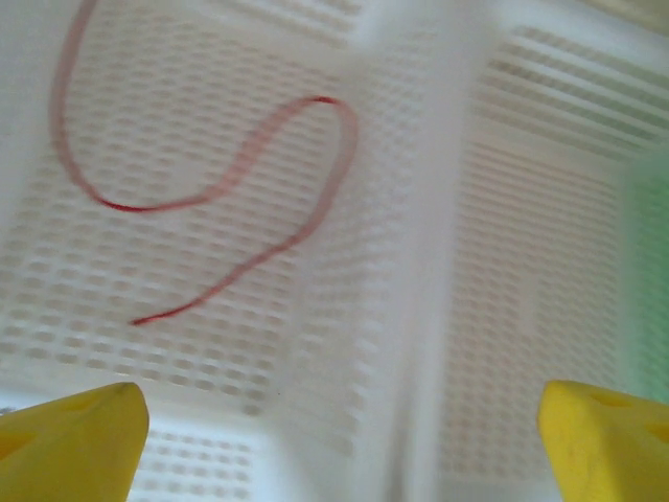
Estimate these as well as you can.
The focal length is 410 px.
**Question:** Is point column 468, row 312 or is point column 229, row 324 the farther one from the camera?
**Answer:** Point column 468, row 312

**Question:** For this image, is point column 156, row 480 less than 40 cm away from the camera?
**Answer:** Yes

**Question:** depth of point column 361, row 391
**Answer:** About 19.0 cm

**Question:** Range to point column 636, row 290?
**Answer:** About 34.1 cm

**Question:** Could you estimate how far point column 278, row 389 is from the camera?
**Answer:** About 26.4 cm

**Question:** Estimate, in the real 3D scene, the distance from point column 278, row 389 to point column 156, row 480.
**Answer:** About 8.7 cm

